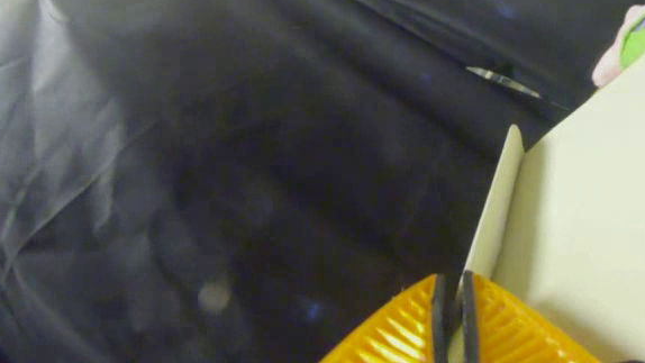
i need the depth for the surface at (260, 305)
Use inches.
18.8
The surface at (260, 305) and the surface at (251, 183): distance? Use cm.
20.5
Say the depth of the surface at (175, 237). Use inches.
19.9
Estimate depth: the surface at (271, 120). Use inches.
24.8
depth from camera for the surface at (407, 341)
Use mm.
102
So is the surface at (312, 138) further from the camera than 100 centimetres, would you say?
no
